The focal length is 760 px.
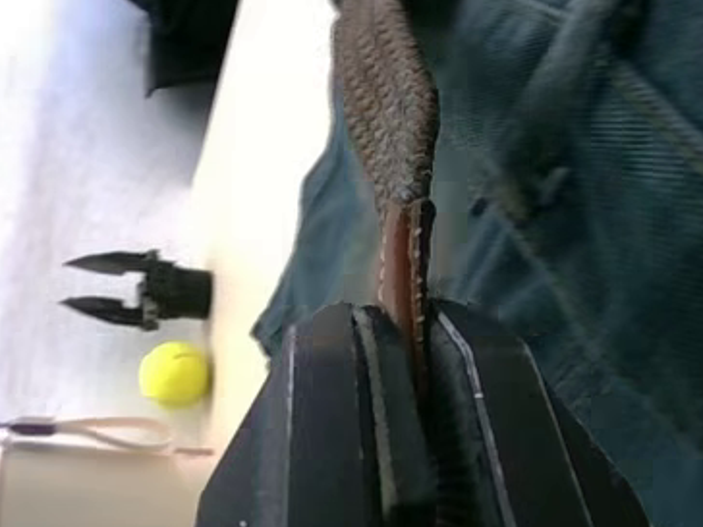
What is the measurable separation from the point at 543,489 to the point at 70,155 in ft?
3.04

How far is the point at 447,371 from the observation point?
78 millimetres

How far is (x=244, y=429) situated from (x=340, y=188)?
0.33 metres

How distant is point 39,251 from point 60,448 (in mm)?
346

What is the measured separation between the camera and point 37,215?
84.8 centimetres

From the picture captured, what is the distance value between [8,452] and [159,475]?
105 mm

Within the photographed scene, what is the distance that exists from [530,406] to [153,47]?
3.175ft

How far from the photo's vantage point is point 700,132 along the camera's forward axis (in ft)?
0.43

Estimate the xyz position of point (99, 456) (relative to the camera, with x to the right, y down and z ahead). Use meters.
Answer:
(-0.184, 0.140, 0.543)

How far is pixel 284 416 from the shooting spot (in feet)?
0.23

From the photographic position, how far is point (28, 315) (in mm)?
773

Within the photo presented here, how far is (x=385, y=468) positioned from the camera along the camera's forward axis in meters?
0.06

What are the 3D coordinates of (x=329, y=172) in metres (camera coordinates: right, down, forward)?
(-0.013, -0.049, 0.419)

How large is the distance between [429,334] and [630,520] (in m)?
0.03

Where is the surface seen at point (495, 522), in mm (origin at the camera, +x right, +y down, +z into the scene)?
(12, 21, 62)

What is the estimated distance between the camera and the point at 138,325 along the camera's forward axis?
749 millimetres

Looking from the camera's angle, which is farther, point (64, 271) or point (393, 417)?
point (64, 271)

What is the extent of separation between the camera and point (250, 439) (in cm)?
6.9

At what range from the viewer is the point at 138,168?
36.45 inches

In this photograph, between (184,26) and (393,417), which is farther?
(184,26)
